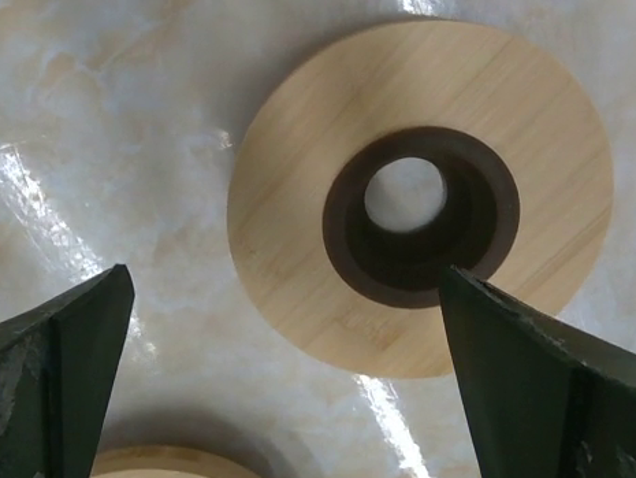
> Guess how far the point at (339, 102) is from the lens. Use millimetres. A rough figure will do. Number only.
153
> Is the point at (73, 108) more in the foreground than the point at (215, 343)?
yep
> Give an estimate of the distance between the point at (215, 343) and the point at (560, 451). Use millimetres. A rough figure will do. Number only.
151
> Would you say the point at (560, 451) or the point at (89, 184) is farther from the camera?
point at (89, 184)
